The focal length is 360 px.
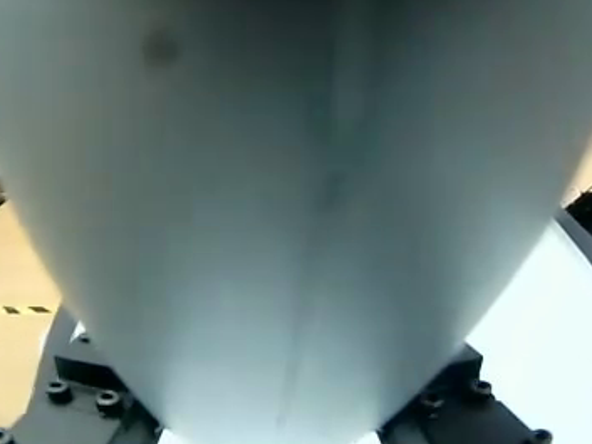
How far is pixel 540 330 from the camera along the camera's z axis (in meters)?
0.272

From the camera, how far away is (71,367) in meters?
0.067

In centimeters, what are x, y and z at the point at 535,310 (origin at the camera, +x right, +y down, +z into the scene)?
(24.2, 9.5, 29.1)

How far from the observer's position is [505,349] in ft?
0.874

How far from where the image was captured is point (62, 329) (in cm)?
31.6

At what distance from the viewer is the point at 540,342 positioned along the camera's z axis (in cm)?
26.2

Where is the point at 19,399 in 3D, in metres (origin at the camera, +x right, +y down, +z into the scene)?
(-1.014, 0.714, 0.910)

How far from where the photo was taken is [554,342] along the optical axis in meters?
0.258

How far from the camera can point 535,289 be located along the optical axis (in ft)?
1.025

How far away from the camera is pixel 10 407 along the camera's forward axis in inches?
34.26
